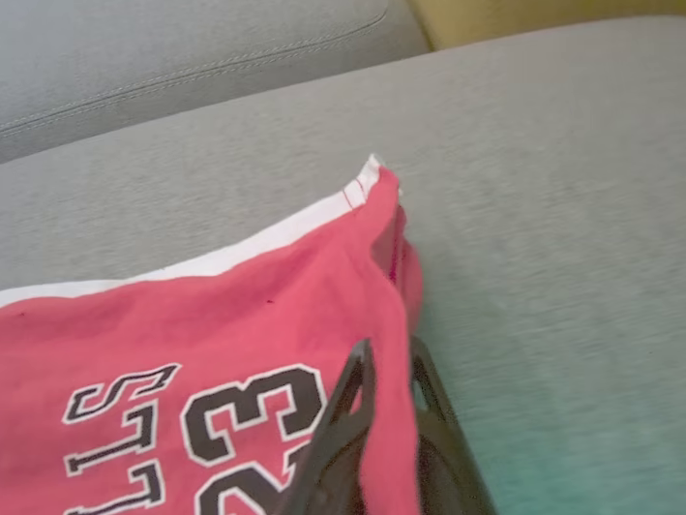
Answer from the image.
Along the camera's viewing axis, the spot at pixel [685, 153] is 0.185 m out.
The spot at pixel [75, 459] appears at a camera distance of 0.116 m.
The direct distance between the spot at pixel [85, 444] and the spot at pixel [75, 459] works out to 0.004 m.
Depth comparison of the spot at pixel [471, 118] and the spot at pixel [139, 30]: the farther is the spot at pixel [139, 30].
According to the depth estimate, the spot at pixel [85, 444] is 0.118 m from the camera.
